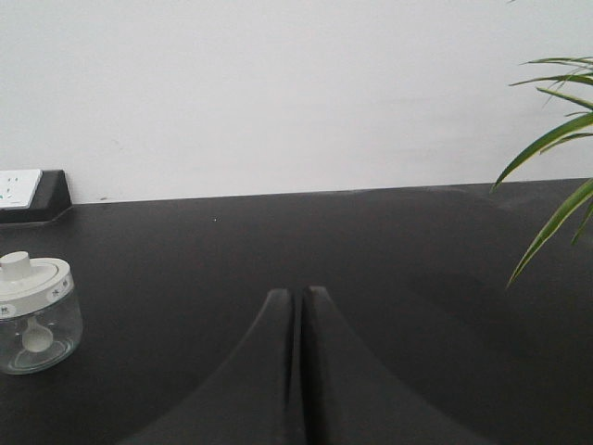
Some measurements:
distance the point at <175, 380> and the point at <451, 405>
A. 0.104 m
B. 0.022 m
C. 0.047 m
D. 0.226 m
D.
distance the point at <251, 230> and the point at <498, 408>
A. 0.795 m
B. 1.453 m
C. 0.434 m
C.
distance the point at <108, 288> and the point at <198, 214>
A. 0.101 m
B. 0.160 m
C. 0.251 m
C.
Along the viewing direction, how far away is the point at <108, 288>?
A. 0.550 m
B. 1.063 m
A.
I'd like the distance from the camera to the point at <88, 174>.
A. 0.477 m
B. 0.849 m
B.
